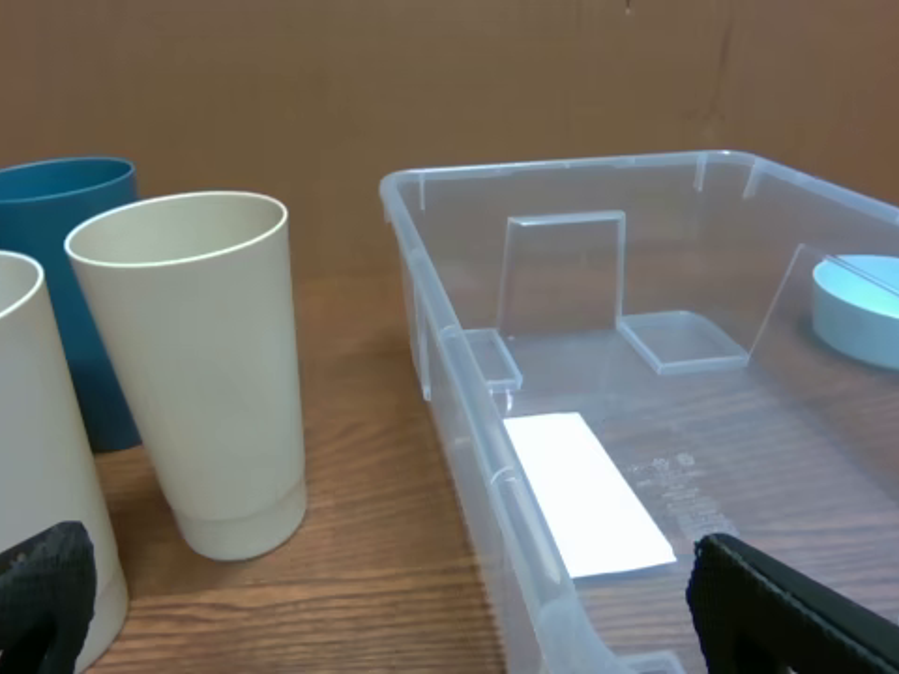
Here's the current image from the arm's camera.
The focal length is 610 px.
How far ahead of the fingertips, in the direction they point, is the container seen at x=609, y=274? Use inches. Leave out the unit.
14.5
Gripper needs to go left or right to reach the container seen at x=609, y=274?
right
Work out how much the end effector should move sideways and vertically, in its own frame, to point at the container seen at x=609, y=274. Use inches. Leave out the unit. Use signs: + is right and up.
[6.4, -3.5]
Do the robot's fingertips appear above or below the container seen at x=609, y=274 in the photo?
below
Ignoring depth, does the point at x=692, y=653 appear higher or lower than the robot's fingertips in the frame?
lower
